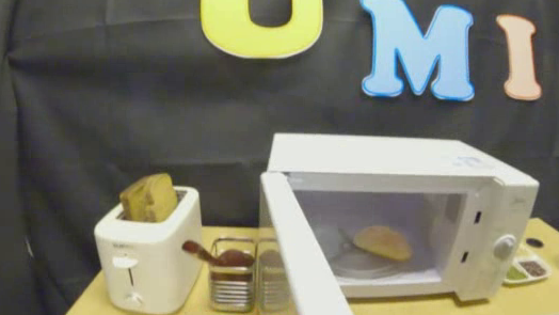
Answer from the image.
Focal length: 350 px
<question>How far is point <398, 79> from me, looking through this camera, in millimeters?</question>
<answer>845 millimeters or so.</answer>
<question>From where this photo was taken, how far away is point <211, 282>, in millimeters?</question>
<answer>That's 518 millimeters.</answer>
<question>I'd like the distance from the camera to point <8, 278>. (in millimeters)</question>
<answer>Around 600 millimeters.</answer>
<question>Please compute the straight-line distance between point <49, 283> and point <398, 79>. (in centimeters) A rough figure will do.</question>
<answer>Approximately 121 centimeters.</answer>
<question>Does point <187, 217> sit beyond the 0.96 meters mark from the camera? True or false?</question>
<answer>False</answer>
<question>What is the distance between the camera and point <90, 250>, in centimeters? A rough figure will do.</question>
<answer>Point <90, 250> sits about 81 centimeters away.</answer>
